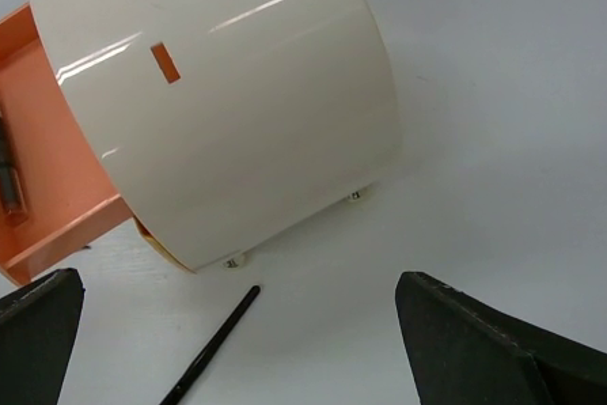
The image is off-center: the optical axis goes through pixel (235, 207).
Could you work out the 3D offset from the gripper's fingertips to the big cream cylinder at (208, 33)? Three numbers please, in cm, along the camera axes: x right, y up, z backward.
(-1.4, 11.2, -13.1)
